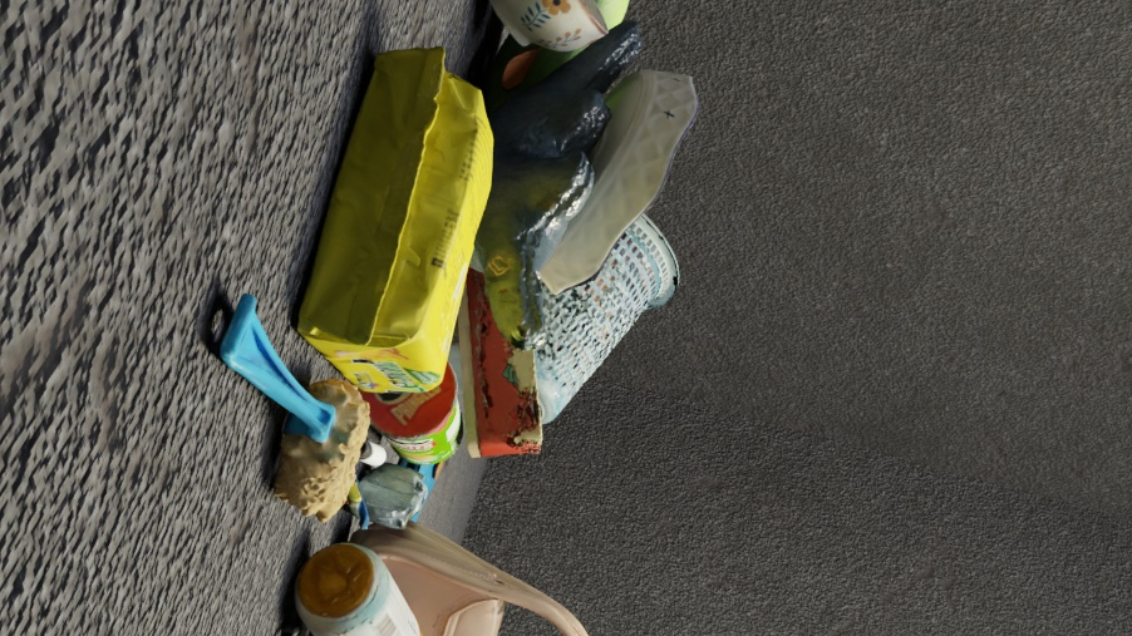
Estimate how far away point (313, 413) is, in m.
0.541
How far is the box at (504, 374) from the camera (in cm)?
100.2
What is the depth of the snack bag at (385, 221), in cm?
68.1
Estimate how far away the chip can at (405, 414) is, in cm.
91.6
